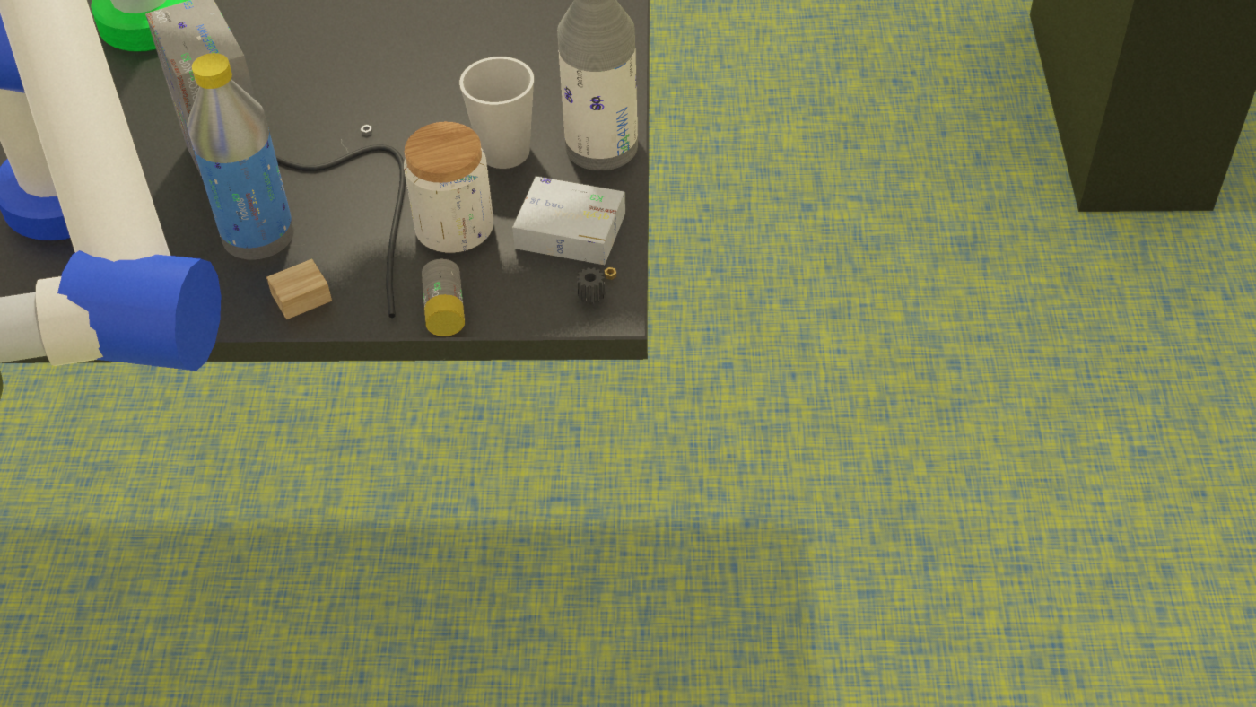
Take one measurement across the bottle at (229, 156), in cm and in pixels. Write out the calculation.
True size ≈ 6.5 cm
Edge pixels: (198, 166), (272, 145)
Size in pixels = √((272 − 198)² + (166 − 145)²) = 77 px
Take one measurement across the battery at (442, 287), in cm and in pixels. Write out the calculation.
True size ≈ 6.9 cm
Edge pixels: (440, 259), (446, 336)
Size in pixels = √((446 − 440)² + (336 − 259)²) = 77 px
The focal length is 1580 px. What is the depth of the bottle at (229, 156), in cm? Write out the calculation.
Distance from the camera = focal length × true size / size in pixels = 1580 × 6.5 / 77 = 133.4 cm
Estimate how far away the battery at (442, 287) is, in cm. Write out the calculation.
Distance from the camera = focal length × true size / size in pixels = 1580 × 6.9 / 77 = 141.6 cm
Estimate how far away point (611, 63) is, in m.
1.392
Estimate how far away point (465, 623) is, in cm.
197.9
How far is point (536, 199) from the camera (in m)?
1.420
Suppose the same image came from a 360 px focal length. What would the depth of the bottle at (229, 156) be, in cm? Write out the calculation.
Distance from the camera = focal length × true size / size in pixels = 360 × 6.5 / 77 = 30.4 cm
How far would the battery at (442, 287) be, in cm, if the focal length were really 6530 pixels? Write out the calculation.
Distance from the camera = focal length × true size / size in pixels = 6530 × 6.9 / 77 = 585.2 cm
